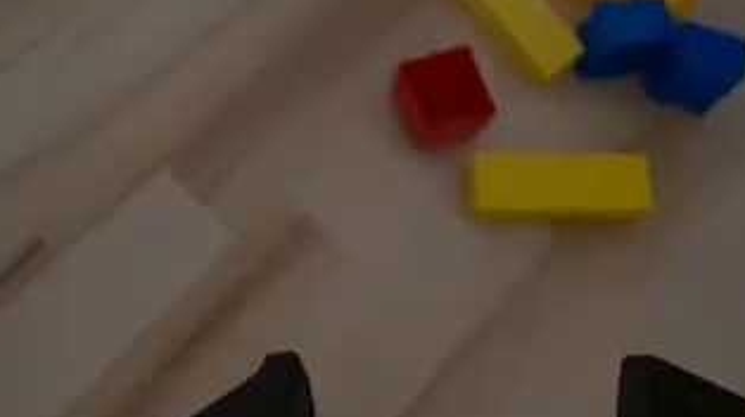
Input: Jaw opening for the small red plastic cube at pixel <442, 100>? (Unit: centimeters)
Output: 4 cm.
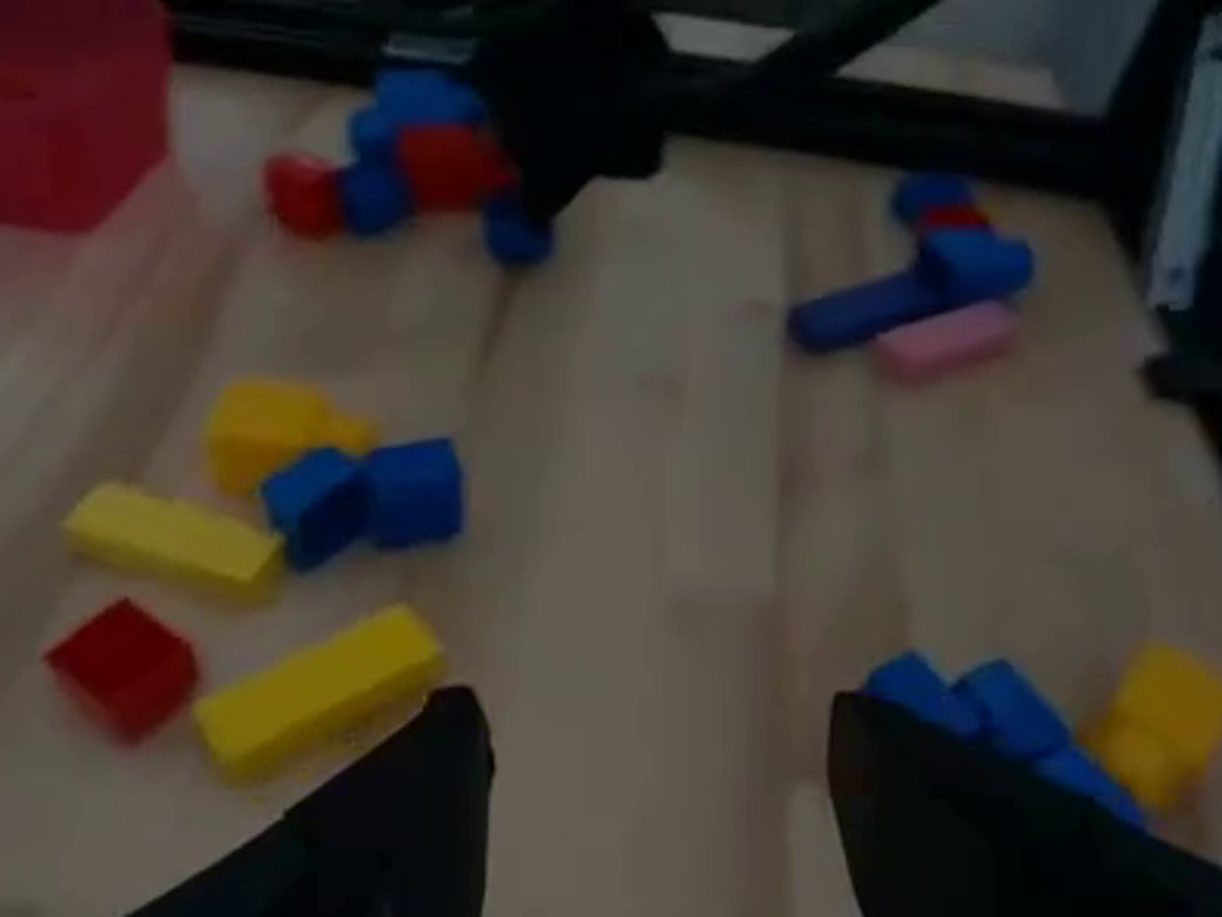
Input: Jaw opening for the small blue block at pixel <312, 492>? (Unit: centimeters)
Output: 3 cm.
